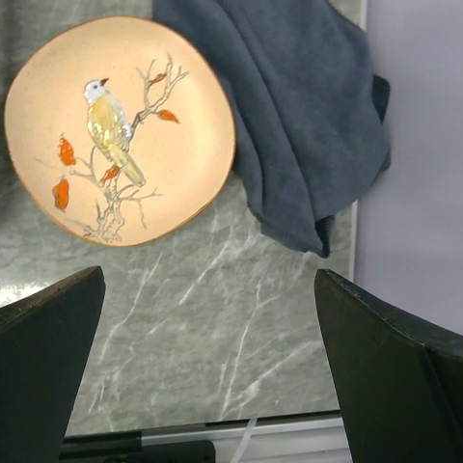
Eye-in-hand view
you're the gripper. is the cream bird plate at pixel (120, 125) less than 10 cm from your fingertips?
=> no
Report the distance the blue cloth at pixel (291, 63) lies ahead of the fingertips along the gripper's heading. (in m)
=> 0.294 m or so.
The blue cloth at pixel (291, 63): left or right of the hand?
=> Hmm, right.
